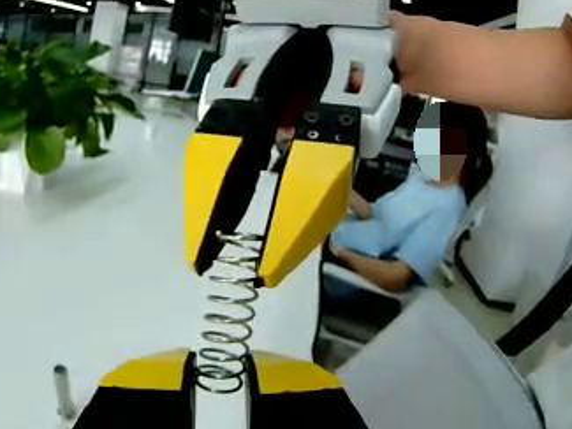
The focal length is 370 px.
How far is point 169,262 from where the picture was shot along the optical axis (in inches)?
20.21

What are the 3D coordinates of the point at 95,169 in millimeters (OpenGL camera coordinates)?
(-442, 104, -790)

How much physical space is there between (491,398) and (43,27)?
6.62 m

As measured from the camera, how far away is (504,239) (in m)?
2.36

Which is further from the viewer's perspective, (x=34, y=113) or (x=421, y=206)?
(x=421, y=206)

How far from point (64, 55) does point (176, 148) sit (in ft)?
2.14

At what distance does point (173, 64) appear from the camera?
5339mm

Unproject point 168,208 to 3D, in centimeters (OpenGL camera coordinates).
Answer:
(-22.5, 1.1, -69.3)

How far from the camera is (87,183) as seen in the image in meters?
0.70

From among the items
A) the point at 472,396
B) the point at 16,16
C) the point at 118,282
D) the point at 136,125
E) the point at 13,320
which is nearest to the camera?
the point at 472,396

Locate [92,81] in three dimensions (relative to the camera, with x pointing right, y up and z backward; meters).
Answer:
(-0.326, 0.230, -0.550)

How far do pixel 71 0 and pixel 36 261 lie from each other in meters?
6.49

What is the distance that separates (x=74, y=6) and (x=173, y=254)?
6.59m

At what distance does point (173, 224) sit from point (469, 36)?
54.5 cm

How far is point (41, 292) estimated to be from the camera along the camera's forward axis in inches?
14.19

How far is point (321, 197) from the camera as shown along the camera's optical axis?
0.363ft

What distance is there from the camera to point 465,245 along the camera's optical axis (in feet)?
9.32

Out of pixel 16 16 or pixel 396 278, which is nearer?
pixel 396 278

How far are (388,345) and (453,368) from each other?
0.251ft

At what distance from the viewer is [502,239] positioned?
237.5 cm

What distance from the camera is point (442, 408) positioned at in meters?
0.23

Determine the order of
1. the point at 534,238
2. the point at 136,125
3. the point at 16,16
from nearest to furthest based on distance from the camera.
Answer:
1. the point at 136,125
2. the point at 534,238
3. the point at 16,16

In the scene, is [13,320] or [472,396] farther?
[13,320]
